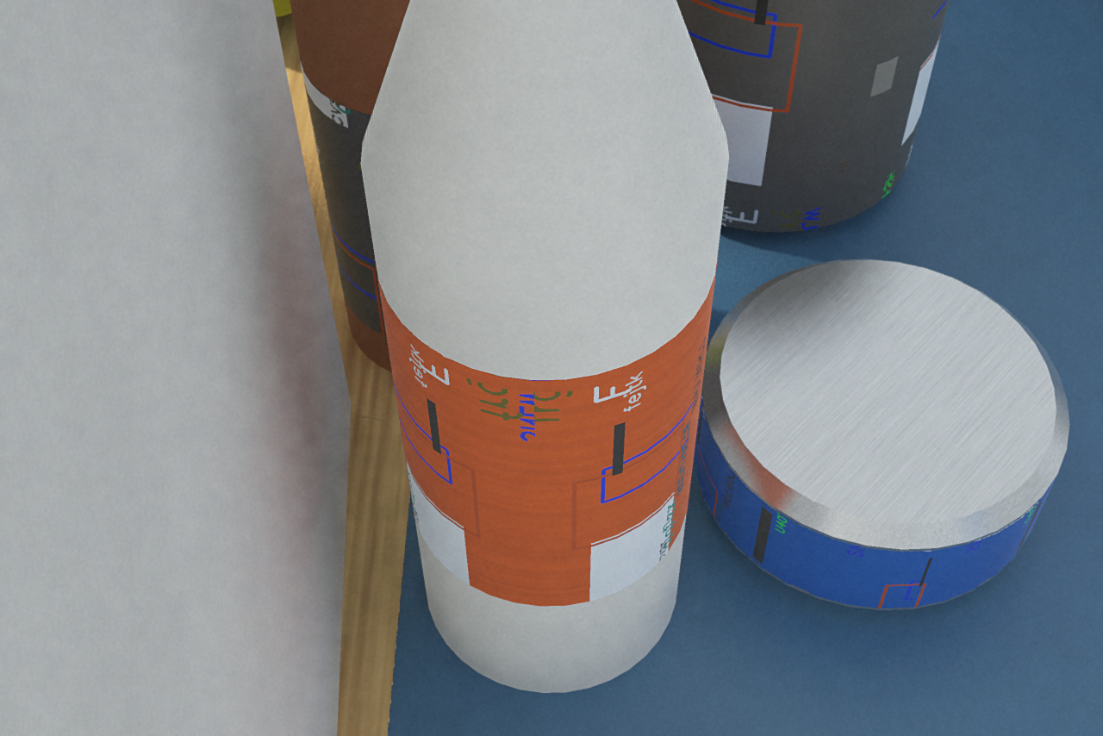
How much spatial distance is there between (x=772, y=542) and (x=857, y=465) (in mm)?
27

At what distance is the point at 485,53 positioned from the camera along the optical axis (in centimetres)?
20.0

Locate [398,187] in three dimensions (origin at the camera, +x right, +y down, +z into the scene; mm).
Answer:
(-23, -28, 221)

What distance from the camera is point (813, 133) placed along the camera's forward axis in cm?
37.7

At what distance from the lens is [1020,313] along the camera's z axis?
394mm

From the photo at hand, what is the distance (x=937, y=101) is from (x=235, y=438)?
29.7 cm

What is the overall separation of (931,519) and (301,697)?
0.455 feet

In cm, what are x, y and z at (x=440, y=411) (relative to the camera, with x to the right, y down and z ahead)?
(-1.9, 0.8, 25.3)

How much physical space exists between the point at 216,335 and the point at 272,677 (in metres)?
0.066

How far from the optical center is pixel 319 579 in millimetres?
303

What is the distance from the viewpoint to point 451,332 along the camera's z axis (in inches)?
9.16

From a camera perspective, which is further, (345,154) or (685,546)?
(685,546)

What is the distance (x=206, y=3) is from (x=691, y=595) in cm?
18.7

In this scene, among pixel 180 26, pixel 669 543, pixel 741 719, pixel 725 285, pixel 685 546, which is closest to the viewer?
pixel 180 26

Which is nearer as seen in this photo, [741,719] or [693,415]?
[693,415]

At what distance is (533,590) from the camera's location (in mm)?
290

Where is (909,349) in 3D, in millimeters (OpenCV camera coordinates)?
(85, -4, 342)

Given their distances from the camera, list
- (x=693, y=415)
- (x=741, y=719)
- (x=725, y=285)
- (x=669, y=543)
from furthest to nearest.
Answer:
1. (x=725, y=285)
2. (x=741, y=719)
3. (x=669, y=543)
4. (x=693, y=415)

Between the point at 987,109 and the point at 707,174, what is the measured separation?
0.825ft

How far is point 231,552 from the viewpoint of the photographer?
0.213 metres

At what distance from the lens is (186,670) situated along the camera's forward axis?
0.182 meters

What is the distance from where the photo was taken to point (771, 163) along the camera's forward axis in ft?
1.264

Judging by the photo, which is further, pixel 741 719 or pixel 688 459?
pixel 741 719
